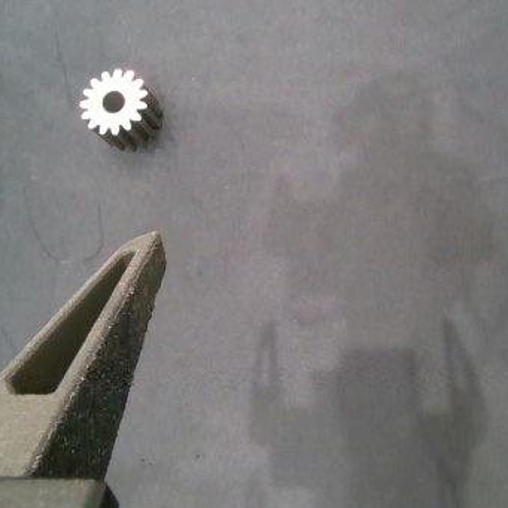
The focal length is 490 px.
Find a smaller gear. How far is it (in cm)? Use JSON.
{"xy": [122, 113], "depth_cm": 28.9}
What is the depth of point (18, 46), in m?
0.332
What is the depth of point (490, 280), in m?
0.281
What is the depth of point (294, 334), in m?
0.286
